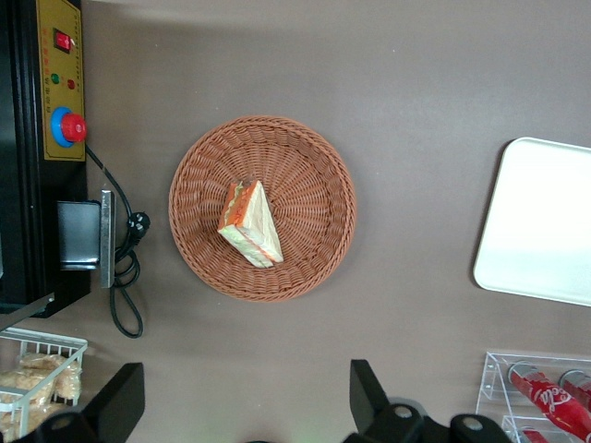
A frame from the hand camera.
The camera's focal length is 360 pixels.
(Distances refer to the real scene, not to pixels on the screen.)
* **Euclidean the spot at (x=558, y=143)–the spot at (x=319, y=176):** 0.402 metres
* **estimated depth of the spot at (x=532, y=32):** 0.569 metres
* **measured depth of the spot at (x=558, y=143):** 0.593 metres
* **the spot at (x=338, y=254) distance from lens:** 0.567 metres
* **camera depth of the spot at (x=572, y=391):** 0.642 metres
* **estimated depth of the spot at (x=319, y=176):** 0.587 metres
